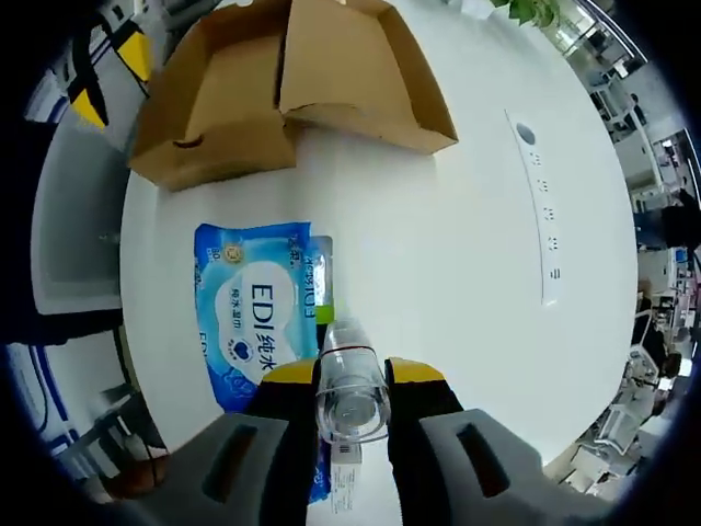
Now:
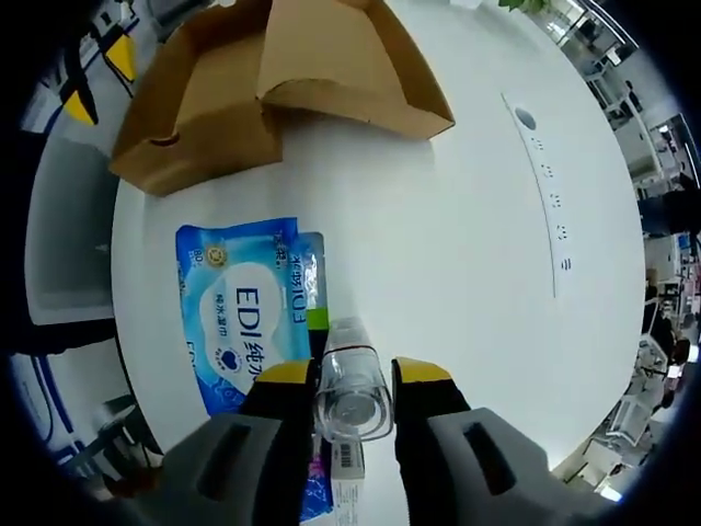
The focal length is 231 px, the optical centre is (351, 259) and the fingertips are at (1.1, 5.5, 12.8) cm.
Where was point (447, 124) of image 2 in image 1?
[451, 142]
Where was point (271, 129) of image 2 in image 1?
[289, 139]
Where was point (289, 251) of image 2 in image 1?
[303, 253]
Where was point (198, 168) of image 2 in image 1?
[216, 168]
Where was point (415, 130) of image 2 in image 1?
[420, 146]
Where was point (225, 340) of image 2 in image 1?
[238, 332]
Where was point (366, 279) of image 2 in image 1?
[369, 281]
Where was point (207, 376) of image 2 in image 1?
[218, 365]
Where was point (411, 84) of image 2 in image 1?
[421, 107]
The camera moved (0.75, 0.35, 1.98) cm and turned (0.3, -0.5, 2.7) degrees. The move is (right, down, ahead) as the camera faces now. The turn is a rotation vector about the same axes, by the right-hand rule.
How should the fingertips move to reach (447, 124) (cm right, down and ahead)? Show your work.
In image 1: (451, 142)
Lens distortion: too large to triangulate
Depth by eye ≈ 16.2 cm
Right of the camera ≈ 8.3 cm
Down from the camera ≈ -11.6 cm
Offset = (right, down, depth) - fingertips = (8.3, -11.6, 16.2) - (1.1, 5.5, 12.8) = (7.2, -17.1, 3.4) cm
If I closed now, would that point be between the fingertips? no
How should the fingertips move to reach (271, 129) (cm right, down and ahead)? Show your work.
In image 1: (289, 139)
Lens distortion: too large to triangulate
Depth by eye ≈ 15.1 cm
Right of the camera ≈ -6.2 cm
Down from the camera ≈ -10.0 cm
Offset = (right, down, depth) - fingertips = (-6.2, -10.0, 15.1) - (1.1, 5.5, 12.8) = (-7.3, -15.5, 2.3) cm
If I closed now, would that point be between the fingertips? no
